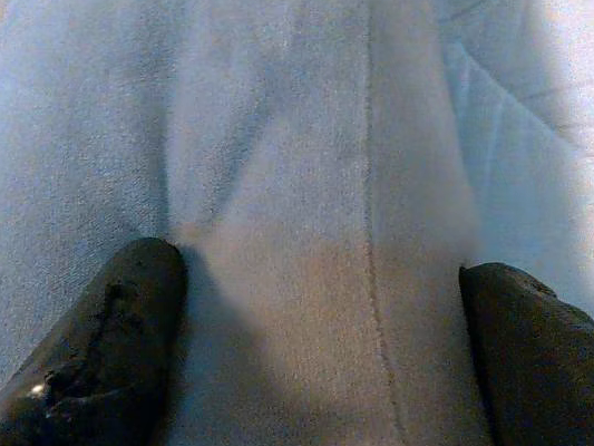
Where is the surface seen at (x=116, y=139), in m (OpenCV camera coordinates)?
(-0.042, -0.019, 0.106)

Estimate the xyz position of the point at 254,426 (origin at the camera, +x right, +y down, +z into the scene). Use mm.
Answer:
(-7, 35, 78)

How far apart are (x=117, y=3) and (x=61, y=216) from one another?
0.06 m

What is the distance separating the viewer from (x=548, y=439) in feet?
0.22

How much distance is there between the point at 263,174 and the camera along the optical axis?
9.6 centimetres

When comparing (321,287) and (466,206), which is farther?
(466,206)

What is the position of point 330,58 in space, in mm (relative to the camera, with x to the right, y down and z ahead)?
(7, -33, 95)

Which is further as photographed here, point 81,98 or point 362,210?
point 81,98

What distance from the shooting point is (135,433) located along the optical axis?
0.07 metres

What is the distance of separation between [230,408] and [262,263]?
0.089ft

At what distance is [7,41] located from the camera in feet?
0.38

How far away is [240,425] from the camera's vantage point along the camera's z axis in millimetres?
78

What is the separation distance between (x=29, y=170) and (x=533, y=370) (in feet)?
0.36

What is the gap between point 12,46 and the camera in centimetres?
11.5

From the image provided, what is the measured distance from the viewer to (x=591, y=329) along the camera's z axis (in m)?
0.07

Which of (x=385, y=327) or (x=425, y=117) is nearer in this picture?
(x=385, y=327)

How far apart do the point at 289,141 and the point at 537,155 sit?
88 millimetres

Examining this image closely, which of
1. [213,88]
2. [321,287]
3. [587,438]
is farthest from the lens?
[213,88]

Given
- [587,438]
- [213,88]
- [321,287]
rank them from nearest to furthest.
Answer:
1. [587,438]
2. [321,287]
3. [213,88]

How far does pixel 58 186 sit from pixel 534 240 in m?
0.12

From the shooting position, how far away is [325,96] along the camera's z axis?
0.09 m

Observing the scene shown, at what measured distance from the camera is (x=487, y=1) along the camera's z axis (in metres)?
0.17

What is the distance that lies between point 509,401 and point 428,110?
60mm
